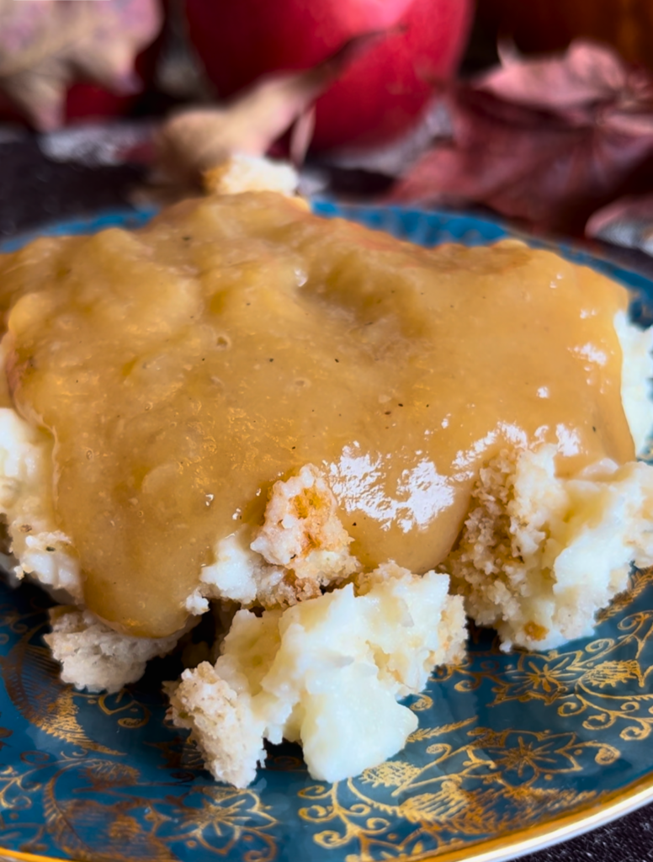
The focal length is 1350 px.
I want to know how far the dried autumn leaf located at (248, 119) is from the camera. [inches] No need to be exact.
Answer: Approx. 15 inches.
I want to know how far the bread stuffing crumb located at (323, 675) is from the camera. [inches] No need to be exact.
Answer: Approx. 9 inches.
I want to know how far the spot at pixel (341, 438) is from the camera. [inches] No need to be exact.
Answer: Approx. 10 inches.
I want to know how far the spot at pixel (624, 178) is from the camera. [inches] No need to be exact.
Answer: Approx. 15 inches.
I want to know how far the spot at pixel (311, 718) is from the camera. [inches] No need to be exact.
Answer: Approx. 9 inches.
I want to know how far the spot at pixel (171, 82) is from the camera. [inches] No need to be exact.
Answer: Approx. 20 inches.
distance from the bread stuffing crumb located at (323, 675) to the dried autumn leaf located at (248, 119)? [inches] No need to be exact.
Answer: Approx. 8 inches.
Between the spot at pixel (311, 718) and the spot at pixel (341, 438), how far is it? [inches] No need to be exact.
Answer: Approx. 2 inches.
